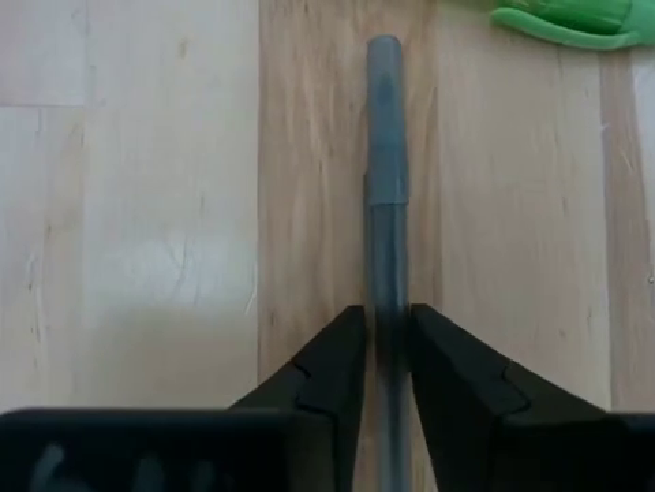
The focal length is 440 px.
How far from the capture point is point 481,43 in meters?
0.103

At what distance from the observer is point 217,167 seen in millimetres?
104

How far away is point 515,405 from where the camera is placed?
59mm

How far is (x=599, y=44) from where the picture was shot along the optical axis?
3.96 inches

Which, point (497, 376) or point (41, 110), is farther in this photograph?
point (41, 110)

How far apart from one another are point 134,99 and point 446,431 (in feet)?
0.321

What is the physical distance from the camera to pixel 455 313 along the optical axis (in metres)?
0.102

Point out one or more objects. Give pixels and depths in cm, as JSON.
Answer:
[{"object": "grey pen", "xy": [384, 152], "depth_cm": 9.6}]

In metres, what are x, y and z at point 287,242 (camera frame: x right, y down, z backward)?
(-0.009, -0.001, -0.100)

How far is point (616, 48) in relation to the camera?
0.102 meters

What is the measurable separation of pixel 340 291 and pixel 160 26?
75mm

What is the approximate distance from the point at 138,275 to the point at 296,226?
3.9cm

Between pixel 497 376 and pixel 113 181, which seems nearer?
pixel 497 376

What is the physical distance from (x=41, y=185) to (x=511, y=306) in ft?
0.372

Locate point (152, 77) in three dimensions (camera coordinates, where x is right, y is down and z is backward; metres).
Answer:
(-0.041, -0.039, -0.105)

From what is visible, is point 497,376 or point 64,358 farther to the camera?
point 64,358

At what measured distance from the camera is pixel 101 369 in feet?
0.342

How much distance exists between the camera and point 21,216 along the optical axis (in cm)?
10.5
